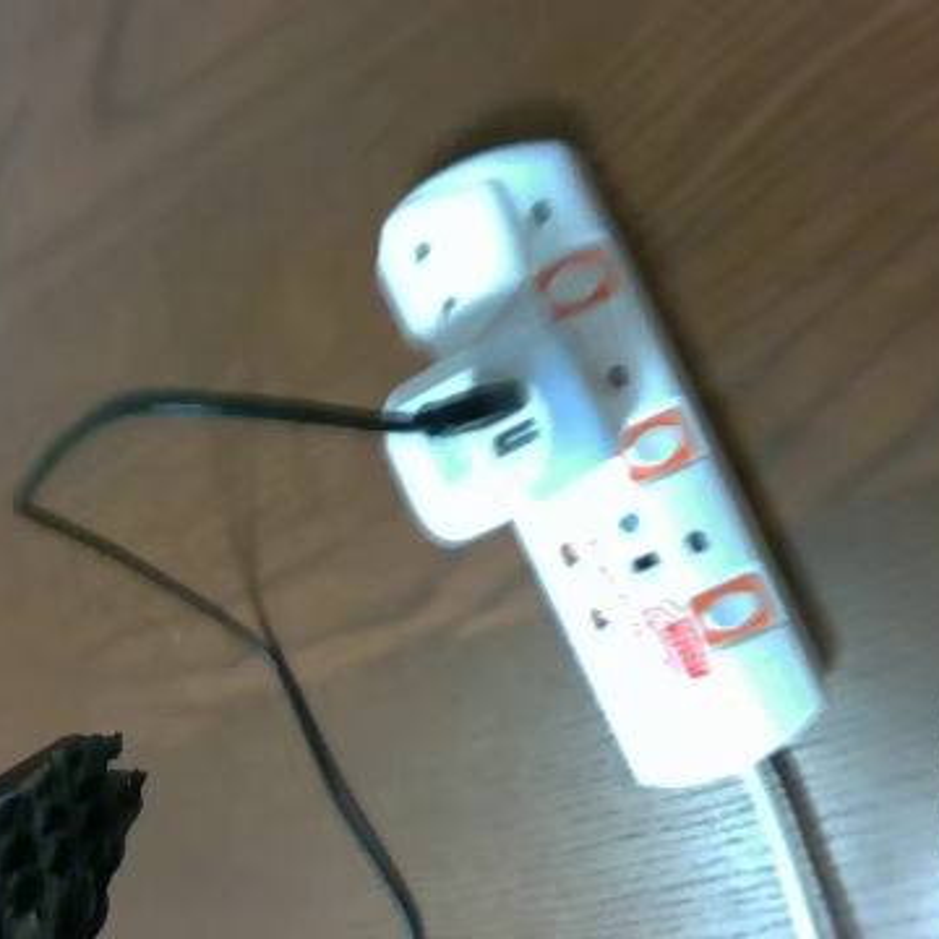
In the pointing direction, the distance still to close between the jaws and the white plug block near (697, 687) is 13.7 cm.
I need to move sideways to line up with the white plug block near (697, 687), and the move is 5.8 cm to the right.
